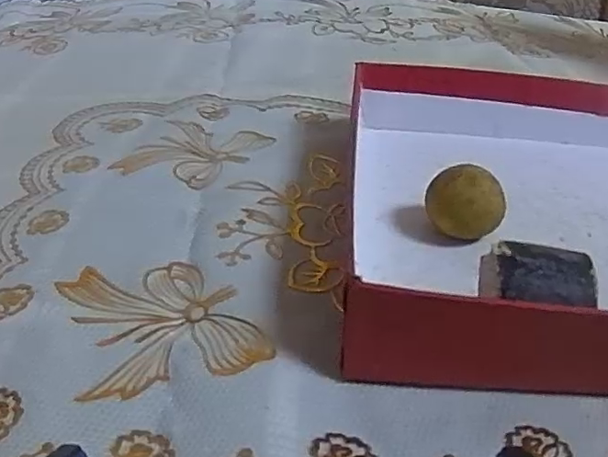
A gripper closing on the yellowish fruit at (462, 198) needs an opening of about 29 millimetres.
